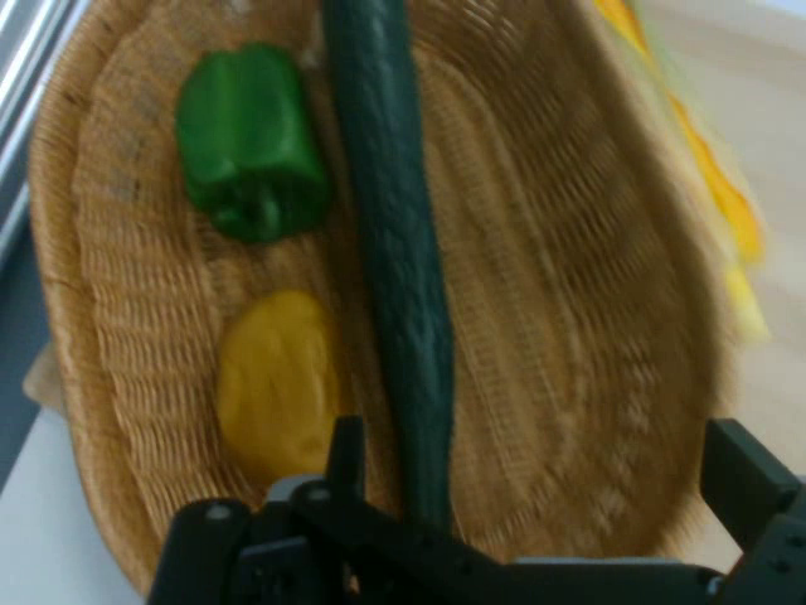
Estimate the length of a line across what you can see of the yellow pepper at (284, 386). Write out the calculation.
Real size ≈ 5.3 cm
Edges: (216, 396), (340, 379)
Size in the image = √((340 - 216)² + (396 - 379)²) = 125 px
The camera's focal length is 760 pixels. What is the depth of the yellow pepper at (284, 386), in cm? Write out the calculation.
Distance = focal length × real size / size in the image = 760 × 5.3 / 125 = 32.2 cm
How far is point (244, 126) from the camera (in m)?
0.338
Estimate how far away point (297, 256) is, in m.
0.384
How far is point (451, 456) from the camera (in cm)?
34.7
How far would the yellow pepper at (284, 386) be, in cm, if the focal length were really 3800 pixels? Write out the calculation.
Distance = focal length × real size / size in the image = 3800 × 5.3 / 125 = 161.1 cm
